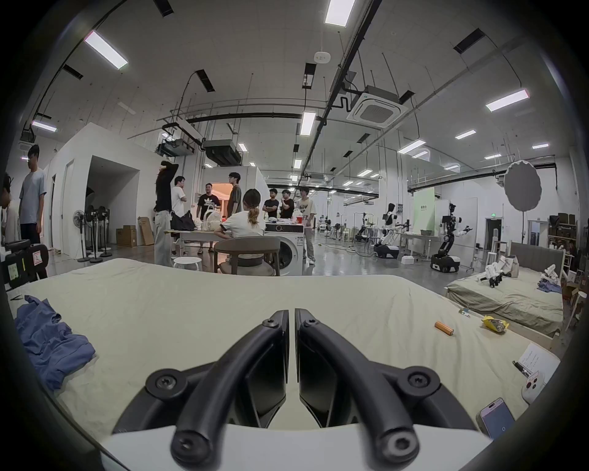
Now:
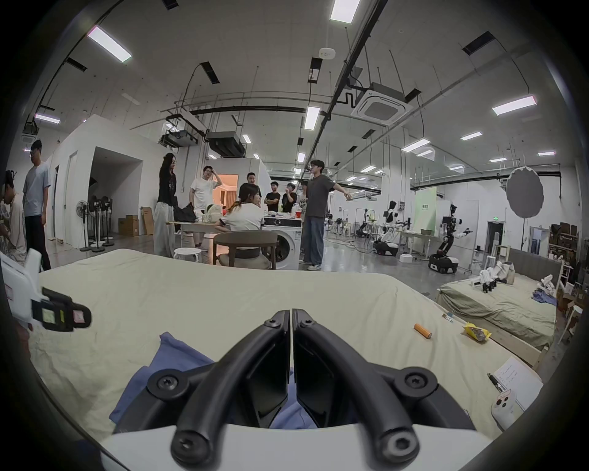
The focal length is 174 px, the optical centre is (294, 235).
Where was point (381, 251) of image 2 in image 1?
[382, 254]
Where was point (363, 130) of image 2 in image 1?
[358, 135]
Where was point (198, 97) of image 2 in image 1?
[193, 105]
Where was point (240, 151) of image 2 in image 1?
[237, 159]
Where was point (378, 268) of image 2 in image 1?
[379, 271]
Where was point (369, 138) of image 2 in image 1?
[364, 142]
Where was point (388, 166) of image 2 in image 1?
[384, 170]
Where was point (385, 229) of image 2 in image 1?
[384, 232]
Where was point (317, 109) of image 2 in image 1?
[313, 114]
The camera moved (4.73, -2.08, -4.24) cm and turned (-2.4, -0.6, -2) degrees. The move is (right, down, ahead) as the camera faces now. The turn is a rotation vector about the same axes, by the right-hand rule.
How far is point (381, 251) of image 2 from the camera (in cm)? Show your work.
Same point in image 1: (382, 254)
Lens distortion: too large to triangulate
Depth by eye ≈ 449.1 cm
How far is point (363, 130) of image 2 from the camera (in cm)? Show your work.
Same point in image 1: (358, 135)
Lens distortion: too large to triangulate
Depth by eye ≈ 696.2 cm
